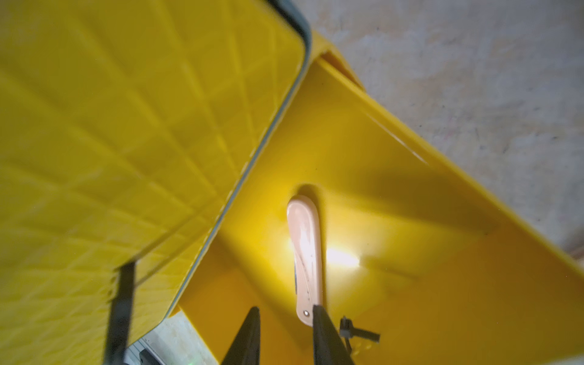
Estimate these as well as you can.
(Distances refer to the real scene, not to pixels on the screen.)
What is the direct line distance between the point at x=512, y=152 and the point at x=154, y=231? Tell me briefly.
Looks like 15.5 centimeters.
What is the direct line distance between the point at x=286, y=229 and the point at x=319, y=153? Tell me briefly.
Looks like 6.6 centimeters.
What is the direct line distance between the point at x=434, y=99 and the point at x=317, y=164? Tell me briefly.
Looks like 7.3 centimeters.
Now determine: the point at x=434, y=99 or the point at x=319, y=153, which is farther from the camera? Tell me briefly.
The point at x=319, y=153 is the farther one.
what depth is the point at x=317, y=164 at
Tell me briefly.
The point at x=317, y=164 sits about 14.5 centimeters away.
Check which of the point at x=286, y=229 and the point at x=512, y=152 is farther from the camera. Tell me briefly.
I think the point at x=286, y=229.
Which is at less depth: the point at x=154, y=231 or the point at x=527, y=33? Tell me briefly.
The point at x=154, y=231, I think.
